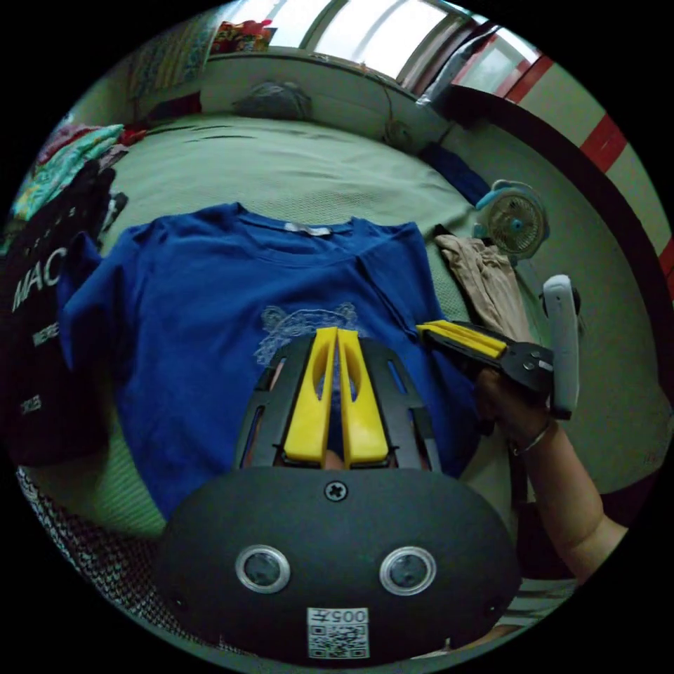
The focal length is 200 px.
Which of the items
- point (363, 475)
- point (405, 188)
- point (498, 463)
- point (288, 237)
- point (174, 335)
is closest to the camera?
point (363, 475)

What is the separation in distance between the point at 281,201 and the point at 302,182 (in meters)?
0.132

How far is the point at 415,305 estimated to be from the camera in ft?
1.272

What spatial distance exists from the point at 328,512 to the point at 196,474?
257mm

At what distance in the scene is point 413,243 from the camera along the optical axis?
16.04 inches

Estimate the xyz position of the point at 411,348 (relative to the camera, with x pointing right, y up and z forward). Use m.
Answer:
(0.131, -0.009, 0.352)

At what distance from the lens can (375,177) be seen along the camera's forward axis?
24.31 inches

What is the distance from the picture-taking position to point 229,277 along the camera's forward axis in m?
0.272

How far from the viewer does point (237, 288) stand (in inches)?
10.72

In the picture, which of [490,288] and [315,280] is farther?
[490,288]

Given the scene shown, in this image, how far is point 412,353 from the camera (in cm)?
34.9

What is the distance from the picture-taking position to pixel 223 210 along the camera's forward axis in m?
0.290

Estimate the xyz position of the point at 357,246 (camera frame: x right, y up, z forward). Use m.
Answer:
(0.034, 0.202, 0.381)

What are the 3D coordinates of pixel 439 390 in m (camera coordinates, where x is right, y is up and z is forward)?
(0.188, -0.088, 0.341)

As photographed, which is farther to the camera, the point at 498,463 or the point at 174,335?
the point at 498,463

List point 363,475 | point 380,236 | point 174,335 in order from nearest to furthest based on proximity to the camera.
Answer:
point 363,475 < point 174,335 < point 380,236

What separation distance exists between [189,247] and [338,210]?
362mm

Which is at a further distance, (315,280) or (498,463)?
(498,463)

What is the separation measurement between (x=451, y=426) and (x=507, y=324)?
356 mm

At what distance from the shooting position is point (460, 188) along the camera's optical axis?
3.965 ft

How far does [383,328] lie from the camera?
348 mm

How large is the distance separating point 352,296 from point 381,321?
0.070 meters

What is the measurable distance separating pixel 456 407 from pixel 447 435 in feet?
0.193
